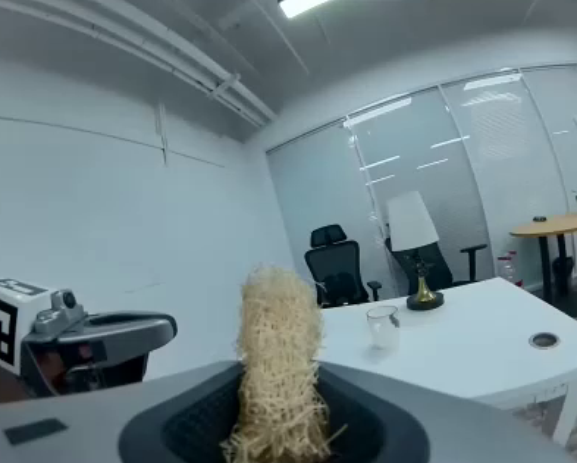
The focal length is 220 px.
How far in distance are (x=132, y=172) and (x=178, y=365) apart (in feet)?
4.62

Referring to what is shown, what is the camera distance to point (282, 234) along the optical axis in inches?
108.61

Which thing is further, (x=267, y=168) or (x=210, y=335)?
(x=267, y=168)

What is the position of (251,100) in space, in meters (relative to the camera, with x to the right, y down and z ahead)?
(-0.401, -1.477, 2.325)

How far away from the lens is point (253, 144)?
2.94 m

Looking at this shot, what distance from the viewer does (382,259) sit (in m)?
2.33

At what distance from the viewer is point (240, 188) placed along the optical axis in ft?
8.31

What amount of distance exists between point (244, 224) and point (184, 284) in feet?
3.38

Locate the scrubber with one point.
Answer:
(281, 360)

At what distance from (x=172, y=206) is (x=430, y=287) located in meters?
2.24

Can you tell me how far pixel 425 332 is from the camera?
1.639 feet

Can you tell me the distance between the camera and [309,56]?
2.54m

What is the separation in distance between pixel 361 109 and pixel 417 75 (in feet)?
2.60

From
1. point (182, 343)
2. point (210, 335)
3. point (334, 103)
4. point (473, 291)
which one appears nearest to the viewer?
point (473, 291)

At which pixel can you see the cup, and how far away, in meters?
(383,324), 0.477 meters

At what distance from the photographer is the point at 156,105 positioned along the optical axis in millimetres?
1769

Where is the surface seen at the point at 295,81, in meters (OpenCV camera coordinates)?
(0.105, -1.993, 2.696)

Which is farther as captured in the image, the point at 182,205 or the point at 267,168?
the point at 267,168

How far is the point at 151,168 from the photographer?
1.57m
